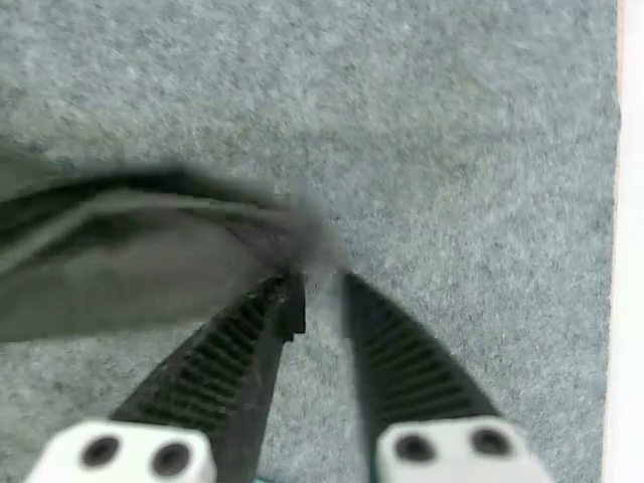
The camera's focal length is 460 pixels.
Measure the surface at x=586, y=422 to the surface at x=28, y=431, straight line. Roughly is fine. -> ~30 cm.
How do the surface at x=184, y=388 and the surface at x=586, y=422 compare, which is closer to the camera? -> The surface at x=184, y=388.
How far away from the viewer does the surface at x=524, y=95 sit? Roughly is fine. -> ~23 cm.
